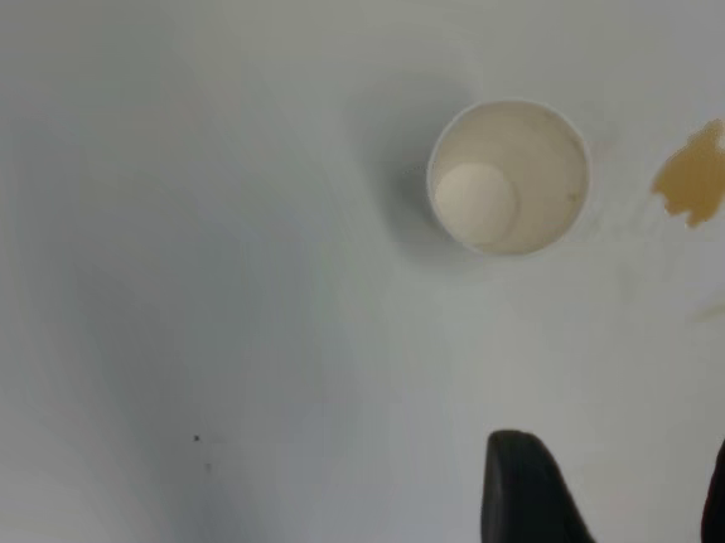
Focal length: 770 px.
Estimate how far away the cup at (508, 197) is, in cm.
51.2
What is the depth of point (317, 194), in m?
0.545
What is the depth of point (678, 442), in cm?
53.9
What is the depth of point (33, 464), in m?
0.551
